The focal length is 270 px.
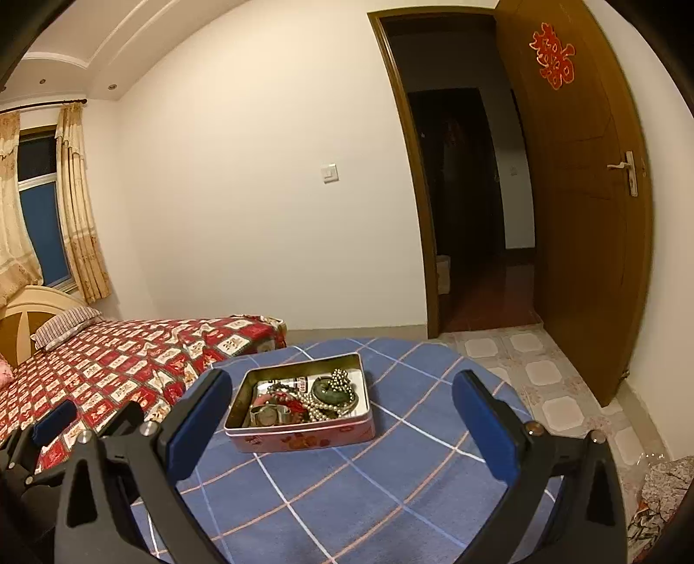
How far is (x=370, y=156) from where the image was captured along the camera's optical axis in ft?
4.164

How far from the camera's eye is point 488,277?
2323 millimetres

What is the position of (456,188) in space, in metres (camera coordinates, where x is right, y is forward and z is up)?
(1.298, 2.558, 1.194)

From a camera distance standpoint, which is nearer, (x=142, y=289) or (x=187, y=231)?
(x=187, y=231)

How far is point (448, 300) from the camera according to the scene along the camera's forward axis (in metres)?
2.037

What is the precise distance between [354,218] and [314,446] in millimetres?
1283

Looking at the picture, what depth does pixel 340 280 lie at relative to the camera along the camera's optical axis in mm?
1573

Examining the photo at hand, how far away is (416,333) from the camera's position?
159.1 centimetres

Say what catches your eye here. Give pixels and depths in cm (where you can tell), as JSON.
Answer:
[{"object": "pink metal tin", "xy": [304, 436], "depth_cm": 29.4}, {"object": "wristwatch", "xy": [267, 415], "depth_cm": 33.4}, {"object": "brown door", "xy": [586, 217]}, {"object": "green jade ring", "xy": [332, 391]}, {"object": "blue checked cloth", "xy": [391, 477], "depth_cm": 23.9}]

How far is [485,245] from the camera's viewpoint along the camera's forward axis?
8.852ft

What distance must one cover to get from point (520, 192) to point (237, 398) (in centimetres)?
329.6

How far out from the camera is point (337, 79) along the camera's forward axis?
1124 millimetres

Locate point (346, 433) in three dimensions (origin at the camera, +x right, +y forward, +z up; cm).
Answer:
(0.9, 29.3, -16.7)

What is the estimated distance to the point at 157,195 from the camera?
165.2cm

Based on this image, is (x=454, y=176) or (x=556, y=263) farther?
(x=454, y=176)

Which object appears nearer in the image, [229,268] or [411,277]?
[411,277]

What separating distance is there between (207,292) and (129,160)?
1.505m

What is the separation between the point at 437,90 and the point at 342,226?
2.297 m
